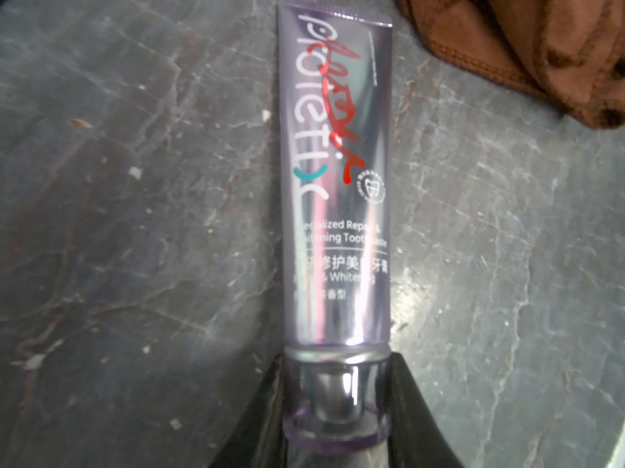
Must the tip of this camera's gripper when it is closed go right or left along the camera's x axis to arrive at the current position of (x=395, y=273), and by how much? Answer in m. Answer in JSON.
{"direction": "right", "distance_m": 0.028}

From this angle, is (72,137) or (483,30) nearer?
(72,137)

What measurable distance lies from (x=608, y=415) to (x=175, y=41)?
252 millimetres

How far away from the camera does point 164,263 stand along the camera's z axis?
0.100 m

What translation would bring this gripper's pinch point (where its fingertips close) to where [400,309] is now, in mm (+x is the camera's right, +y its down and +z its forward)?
(29, -18, 13)

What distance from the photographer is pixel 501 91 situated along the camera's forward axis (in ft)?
0.425

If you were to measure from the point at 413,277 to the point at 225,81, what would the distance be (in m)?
0.111

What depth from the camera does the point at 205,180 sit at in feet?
0.345

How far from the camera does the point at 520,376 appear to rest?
0.371ft

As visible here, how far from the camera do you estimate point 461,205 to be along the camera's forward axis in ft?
0.390

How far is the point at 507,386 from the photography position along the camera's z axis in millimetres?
112

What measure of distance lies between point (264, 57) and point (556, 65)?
0.143 metres

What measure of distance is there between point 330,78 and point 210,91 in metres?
0.050

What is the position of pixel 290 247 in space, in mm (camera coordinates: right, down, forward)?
(-7, 5, 97)

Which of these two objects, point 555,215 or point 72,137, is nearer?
point 72,137

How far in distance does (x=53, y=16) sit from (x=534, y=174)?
21.9cm

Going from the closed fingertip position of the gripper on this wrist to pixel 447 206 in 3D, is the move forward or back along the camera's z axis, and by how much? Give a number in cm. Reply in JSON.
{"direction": "forward", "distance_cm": 2.2}

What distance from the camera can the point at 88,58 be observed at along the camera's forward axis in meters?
0.105

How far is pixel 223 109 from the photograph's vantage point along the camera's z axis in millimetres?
109

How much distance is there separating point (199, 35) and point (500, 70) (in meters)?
0.144

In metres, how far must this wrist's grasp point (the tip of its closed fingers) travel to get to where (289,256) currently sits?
0.044

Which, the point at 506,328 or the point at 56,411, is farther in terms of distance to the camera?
the point at 506,328

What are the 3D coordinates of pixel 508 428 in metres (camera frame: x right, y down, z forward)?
(0.086, 0.080, 0.110)

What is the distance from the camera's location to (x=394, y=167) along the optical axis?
0.117 meters

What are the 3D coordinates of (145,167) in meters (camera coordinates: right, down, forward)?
(-0.062, -0.023, 0.103)
